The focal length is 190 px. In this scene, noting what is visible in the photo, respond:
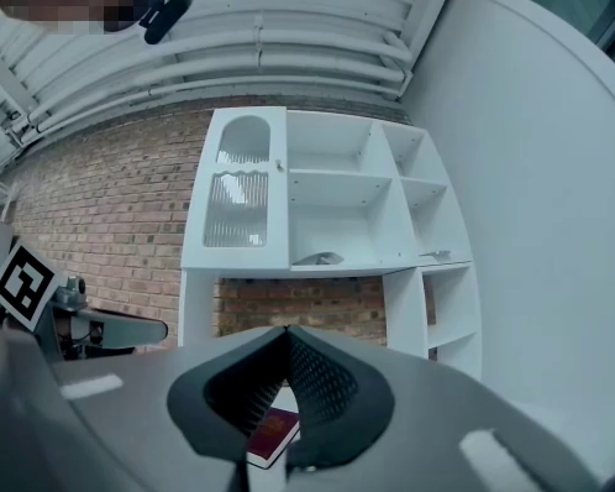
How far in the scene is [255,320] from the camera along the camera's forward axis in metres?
0.729

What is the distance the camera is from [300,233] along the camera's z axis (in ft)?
2.550

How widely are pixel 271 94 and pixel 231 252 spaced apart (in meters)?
1.297

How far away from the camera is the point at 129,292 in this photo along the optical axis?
2.155 ft

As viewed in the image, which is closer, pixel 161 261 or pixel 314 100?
pixel 161 261

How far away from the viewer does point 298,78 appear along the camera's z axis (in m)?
0.986

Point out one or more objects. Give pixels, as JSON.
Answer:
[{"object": "dark red book", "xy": [274, 434]}]

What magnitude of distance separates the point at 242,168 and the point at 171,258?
56.0 cm

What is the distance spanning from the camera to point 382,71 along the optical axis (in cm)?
91.3

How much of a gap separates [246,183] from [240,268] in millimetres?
265

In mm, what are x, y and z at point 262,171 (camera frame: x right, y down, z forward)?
(-140, -235, 548)

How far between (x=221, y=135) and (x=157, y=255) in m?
0.625

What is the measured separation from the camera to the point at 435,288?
2.537 feet

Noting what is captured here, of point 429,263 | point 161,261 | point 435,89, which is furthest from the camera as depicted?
point 435,89

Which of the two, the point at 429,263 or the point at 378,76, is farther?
the point at 378,76

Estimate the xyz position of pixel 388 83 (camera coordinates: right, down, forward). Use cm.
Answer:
(62.5, -117.1, 105.0)

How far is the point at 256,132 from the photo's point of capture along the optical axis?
612mm

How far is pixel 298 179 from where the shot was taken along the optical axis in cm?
62.1
